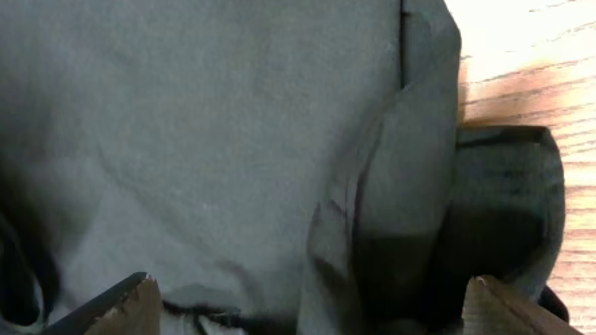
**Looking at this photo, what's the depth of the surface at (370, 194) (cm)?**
17.8cm.

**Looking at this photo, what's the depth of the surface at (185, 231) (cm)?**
23.7cm.

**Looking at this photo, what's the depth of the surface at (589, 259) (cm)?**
17.5cm.

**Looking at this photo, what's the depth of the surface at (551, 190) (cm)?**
15.7cm.

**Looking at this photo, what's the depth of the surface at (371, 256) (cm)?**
18.4cm.

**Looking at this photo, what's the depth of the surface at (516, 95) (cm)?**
16.9cm.

